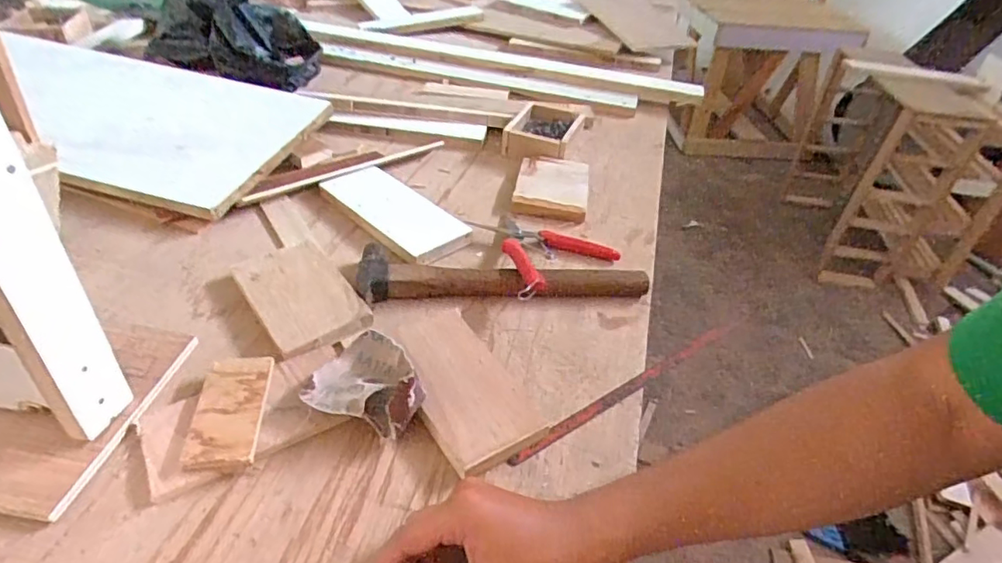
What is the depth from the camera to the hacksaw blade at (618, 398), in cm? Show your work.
Opposite edges: (506, 463), (730, 325)
Actual size parallel to the image plane: about 24.1 cm
Apparent size = sqrt((730 - 506)^2 + (463 - 325)^2) = 263 px
Focal length: about 560 px
Depth = focal length * actual size / apparent size = 560 * 24.1 / 263 = 51.3 cm
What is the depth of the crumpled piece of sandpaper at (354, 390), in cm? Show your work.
Opposite edges: (313, 371), (403, 431)
Actual size parallel to the image plane: about 8.8 cm
Apparent size = sqrt((403 - 313)^2 + (431 - 371)^2) = 108 px
Depth = focal length * actual size / apparent size = 560 * 8.8 / 108 = 45.6 cm
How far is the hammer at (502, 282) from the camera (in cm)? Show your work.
Opposite edges: (357, 264), (645, 293)
Actual size parallel to the image plane: about 31.3 cm
Apparent size = sqrt((645 - 357)^2 + (293 - 264)^2) = 289 px
Depth = focal length * actual size / apparent size = 560 * 31.3 / 289 = 60.7 cm
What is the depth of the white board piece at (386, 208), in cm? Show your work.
Opposite edges: (336, 177), (452, 252)
Actual size parallel to the image plane: about 16.9 cm
Apparent size = sqrt((452 - 336)^2 + (252 - 177)^2) = 138 px
Depth = focal length * actual size / apparent size = 560 * 16.9 / 138 = 68.6 cm
